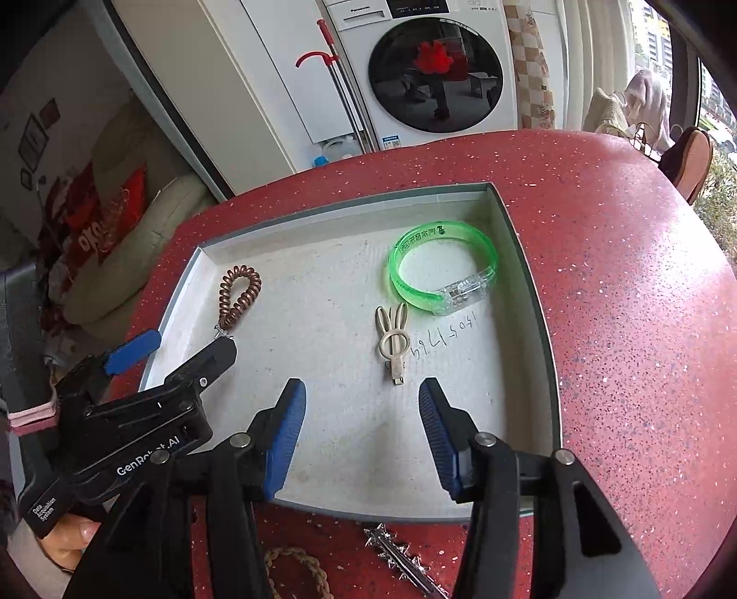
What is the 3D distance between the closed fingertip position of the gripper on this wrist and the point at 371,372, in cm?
4.0

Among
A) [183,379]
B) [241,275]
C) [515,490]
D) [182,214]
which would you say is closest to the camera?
[515,490]

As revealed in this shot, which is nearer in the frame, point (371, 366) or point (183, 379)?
point (183, 379)

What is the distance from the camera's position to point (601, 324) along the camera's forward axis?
13.6 centimetres

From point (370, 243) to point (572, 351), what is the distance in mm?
171

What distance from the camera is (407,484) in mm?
129

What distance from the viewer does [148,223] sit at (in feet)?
2.243

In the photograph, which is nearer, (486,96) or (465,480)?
(465,480)

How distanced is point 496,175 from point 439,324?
0.180 m

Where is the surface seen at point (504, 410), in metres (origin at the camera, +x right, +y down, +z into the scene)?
(0.077, 0.051, 0.132)

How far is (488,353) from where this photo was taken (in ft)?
0.496

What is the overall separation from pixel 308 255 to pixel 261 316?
0.066 meters

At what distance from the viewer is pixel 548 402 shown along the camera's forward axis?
0.105m

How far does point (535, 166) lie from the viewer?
0.227 m

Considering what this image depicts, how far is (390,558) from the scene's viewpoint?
0.106m

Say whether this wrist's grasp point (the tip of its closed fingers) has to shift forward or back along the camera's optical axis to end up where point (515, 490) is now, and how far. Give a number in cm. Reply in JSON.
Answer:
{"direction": "back", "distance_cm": 7.6}

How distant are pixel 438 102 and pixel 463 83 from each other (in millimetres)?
130

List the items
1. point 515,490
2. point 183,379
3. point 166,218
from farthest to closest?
point 166,218, point 183,379, point 515,490

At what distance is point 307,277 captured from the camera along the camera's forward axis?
0.228 meters

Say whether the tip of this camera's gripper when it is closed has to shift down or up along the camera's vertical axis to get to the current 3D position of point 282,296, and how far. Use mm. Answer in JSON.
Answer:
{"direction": "up", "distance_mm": 51}

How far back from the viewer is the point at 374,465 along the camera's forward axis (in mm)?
140

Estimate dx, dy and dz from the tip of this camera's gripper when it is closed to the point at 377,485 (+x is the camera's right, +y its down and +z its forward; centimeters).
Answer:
(0.8, 5.6, 0.4)

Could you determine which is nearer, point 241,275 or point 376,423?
point 376,423

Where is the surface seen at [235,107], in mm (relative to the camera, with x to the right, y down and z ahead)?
(-375, -619, 617)

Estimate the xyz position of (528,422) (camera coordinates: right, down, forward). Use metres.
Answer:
(0.089, 0.057, 0.123)

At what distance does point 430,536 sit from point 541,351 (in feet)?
0.365

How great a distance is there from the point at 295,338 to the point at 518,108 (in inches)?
49.85
